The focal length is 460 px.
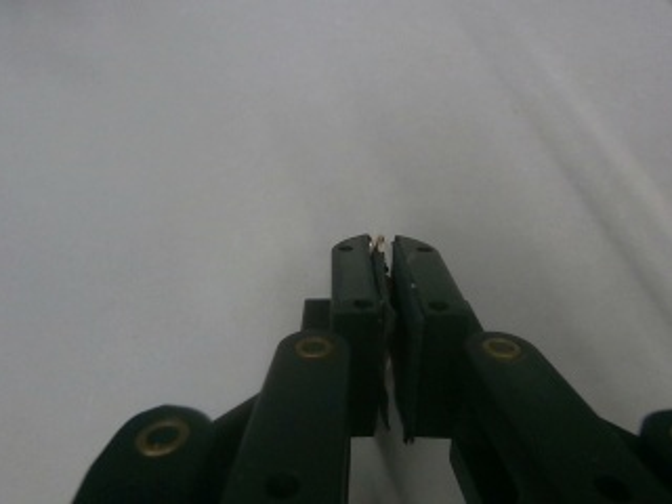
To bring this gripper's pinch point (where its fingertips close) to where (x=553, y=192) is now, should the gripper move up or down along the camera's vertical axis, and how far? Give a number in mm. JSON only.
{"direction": "up", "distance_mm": 23}

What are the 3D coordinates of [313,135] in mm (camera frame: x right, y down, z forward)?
(-6, -34, 133)

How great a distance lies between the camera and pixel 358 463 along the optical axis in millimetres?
95

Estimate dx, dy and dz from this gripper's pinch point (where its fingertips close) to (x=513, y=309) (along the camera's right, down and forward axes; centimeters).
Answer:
(3.5, 0.8, 0.0)

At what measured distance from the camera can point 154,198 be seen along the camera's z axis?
12.6 cm

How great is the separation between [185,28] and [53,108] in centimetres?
4.9

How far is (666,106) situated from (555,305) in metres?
0.076

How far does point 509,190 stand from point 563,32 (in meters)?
0.065

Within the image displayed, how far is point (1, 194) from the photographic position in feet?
0.418

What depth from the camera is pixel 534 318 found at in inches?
4.41

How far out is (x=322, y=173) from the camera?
0.421 ft

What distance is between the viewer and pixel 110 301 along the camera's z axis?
0.115 meters

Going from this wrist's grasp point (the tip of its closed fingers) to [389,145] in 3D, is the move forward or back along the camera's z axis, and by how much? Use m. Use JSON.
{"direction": "forward", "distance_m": 0.019}

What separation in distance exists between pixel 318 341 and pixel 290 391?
0.013 meters

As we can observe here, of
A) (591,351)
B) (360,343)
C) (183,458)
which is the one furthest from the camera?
(591,351)

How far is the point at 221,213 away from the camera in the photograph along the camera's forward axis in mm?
124

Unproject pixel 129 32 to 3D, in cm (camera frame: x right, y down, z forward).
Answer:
(-6.9, -7.3, 15.0)

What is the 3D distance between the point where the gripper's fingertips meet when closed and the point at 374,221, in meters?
0.018

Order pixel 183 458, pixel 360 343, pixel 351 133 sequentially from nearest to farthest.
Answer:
pixel 183 458 → pixel 360 343 → pixel 351 133

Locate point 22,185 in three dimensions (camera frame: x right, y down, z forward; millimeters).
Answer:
(-89, -19, 128)

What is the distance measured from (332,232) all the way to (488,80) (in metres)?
0.070

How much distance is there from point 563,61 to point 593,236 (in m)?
0.061

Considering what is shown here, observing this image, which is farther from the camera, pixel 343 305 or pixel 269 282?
pixel 269 282

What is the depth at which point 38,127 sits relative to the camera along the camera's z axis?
13.6cm

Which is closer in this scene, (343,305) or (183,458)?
(183,458)

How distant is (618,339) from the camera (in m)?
0.110
